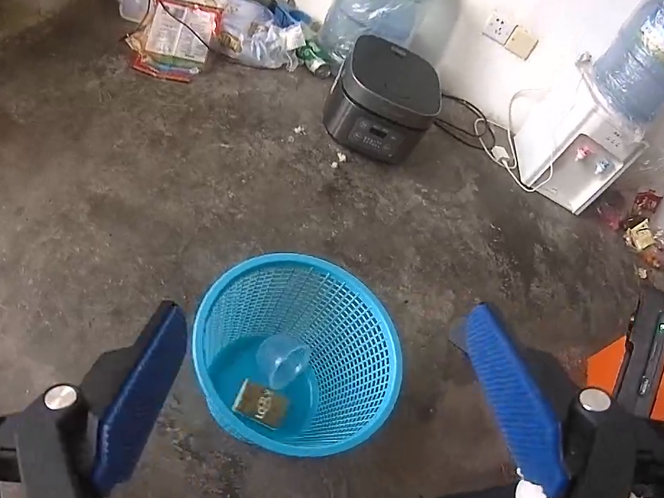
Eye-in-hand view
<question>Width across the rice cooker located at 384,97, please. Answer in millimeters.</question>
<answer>233</answer>
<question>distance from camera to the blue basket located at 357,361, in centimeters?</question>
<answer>57.9</answer>
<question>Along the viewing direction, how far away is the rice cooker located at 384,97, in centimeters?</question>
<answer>91.1</answer>
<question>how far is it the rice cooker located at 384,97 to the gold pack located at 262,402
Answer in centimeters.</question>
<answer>63.7</answer>
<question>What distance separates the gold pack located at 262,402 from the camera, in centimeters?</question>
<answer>59.2</answer>
